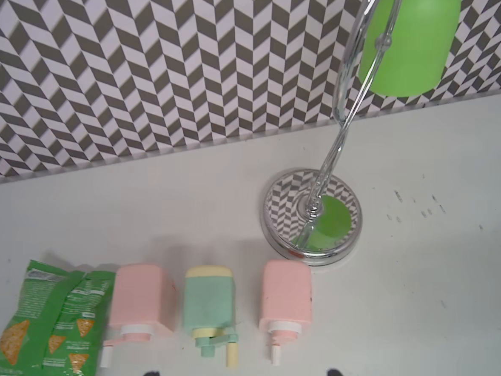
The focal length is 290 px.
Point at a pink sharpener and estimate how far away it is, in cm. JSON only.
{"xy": [286, 277], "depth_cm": 31.1}
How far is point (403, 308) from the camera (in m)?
0.36
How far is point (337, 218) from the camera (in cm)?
41.4
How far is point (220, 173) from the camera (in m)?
0.48
